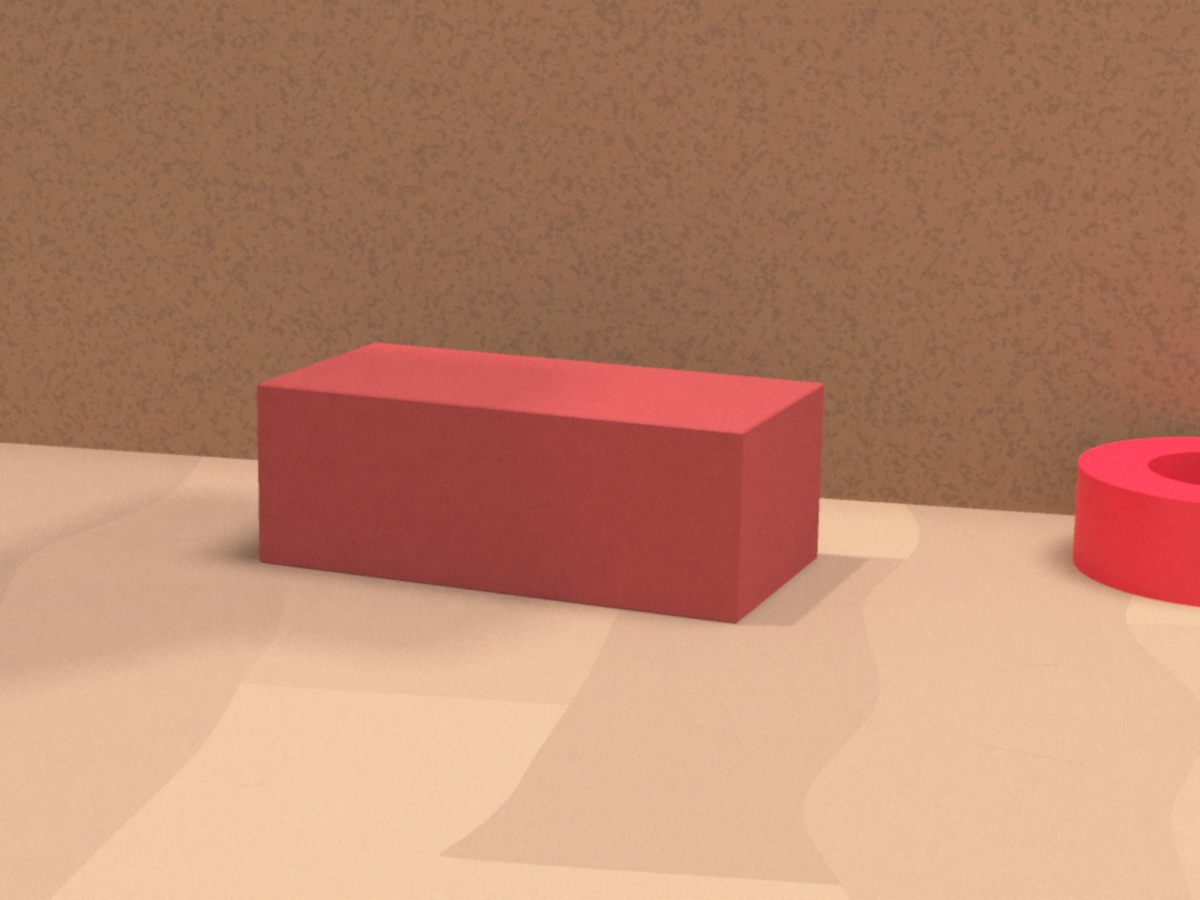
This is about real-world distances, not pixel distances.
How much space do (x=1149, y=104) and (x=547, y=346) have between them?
13.2cm

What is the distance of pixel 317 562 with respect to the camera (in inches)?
17.92

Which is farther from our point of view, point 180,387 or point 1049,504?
point 180,387

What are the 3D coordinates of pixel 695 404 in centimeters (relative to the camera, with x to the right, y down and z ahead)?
(1.7, -0.8, 44.1)

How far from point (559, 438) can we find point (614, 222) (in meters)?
0.094

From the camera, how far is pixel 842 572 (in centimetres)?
46.1

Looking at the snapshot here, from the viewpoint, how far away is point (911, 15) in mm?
492

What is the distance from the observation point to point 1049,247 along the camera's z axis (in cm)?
49.6

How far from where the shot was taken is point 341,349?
53.2 centimetres

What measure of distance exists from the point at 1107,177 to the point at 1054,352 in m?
0.036

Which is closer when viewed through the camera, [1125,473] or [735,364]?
[1125,473]

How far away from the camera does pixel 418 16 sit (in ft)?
1.683

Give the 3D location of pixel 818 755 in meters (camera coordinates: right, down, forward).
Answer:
(0.032, 0.045, 0.363)

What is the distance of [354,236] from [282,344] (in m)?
0.029

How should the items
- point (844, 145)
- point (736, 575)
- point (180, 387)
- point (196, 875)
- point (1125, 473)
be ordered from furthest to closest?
point (180, 387), point (844, 145), point (1125, 473), point (736, 575), point (196, 875)

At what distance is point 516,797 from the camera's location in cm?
34.4

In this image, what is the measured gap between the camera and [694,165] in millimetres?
507
